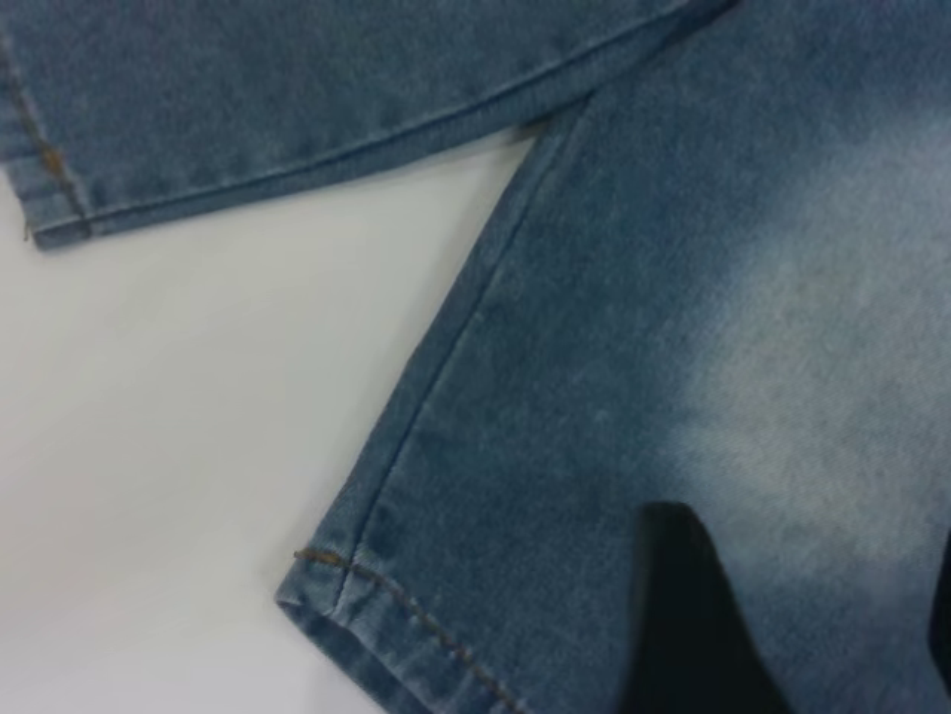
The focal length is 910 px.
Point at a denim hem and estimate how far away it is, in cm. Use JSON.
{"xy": [381, 638], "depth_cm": 25.9}
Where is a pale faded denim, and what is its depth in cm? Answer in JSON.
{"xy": [694, 313], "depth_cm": 27.1}
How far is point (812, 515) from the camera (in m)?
0.265
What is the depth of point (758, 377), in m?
0.270
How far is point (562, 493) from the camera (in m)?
0.265
